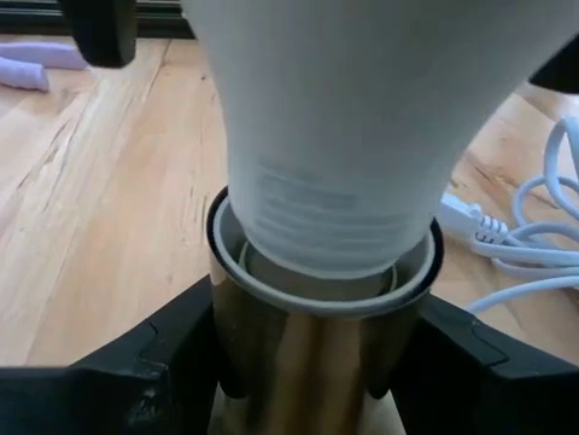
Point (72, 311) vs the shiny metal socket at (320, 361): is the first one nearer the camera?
nope

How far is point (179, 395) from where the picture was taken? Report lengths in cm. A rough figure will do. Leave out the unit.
6

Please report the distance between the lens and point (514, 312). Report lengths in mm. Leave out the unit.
162

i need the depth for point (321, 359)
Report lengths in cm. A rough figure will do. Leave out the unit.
7

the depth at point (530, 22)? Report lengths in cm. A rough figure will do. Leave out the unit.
4

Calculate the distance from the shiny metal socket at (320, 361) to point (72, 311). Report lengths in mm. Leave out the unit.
115

